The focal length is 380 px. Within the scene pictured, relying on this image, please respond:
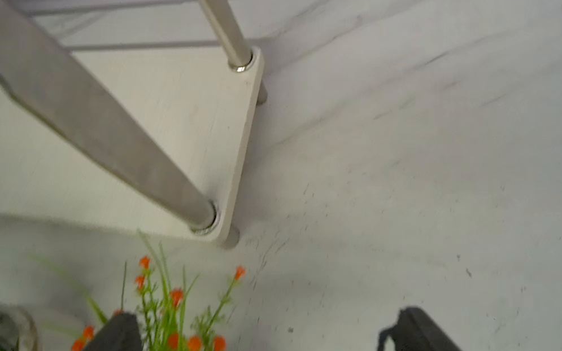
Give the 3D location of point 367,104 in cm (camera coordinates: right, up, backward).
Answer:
(9.4, 7.5, -41.7)

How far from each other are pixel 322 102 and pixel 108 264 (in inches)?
11.27

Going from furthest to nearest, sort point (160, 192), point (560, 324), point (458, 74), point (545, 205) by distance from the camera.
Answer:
point (458, 74) → point (545, 205) → point (560, 324) → point (160, 192)

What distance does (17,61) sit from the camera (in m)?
0.145

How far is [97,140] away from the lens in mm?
199

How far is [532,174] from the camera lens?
0.356 metres

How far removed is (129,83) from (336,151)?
24.6 centimetres

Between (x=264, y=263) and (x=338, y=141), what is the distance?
5.46 inches

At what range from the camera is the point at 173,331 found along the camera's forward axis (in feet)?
0.709

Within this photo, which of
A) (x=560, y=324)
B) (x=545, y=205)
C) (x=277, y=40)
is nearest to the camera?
(x=560, y=324)

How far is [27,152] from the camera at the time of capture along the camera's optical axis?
1.378ft

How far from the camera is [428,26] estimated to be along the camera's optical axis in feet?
1.432

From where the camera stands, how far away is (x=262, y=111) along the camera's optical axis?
446 millimetres

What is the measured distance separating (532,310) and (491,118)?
162mm

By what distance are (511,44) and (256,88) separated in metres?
0.279

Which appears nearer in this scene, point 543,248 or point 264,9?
point 543,248

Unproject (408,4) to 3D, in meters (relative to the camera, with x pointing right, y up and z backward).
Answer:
(0.158, 0.199, -0.455)

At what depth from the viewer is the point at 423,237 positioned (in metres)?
0.357

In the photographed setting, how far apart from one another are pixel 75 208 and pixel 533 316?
407mm

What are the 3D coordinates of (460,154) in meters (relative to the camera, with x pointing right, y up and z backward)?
(0.173, 0.022, -0.377)

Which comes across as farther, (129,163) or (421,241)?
(421,241)

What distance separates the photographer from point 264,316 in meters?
0.364

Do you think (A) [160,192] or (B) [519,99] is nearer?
(A) [160,192]
